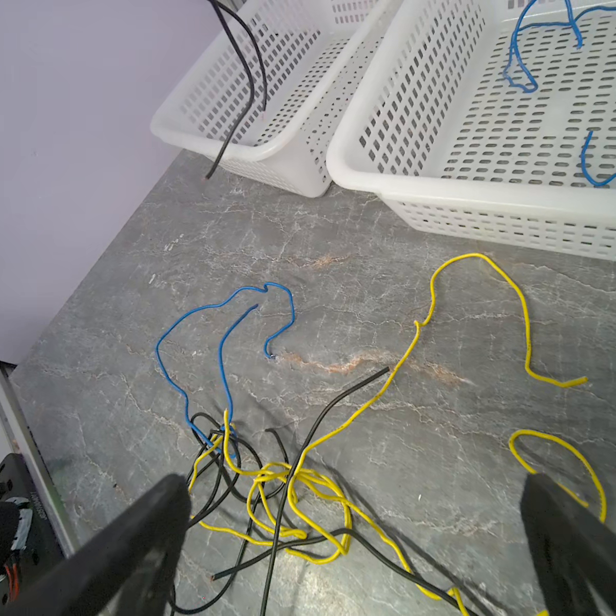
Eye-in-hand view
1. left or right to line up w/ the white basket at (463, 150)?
right
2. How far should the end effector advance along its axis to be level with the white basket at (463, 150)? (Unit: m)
0.300
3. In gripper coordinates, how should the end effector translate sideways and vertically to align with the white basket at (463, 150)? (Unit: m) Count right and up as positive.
[0.111, 0.054]
